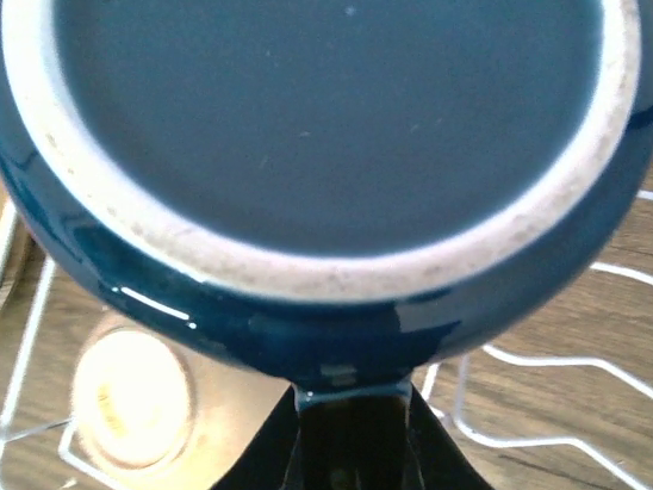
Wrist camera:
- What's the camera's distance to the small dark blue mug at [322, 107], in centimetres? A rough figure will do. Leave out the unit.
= 7
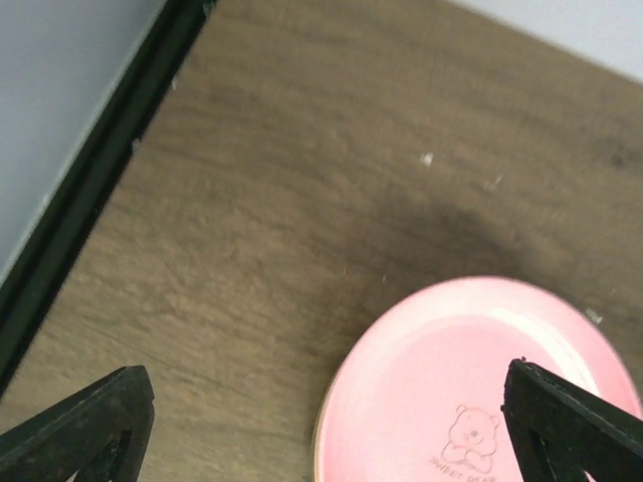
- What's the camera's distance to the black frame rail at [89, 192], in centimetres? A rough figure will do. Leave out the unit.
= 31
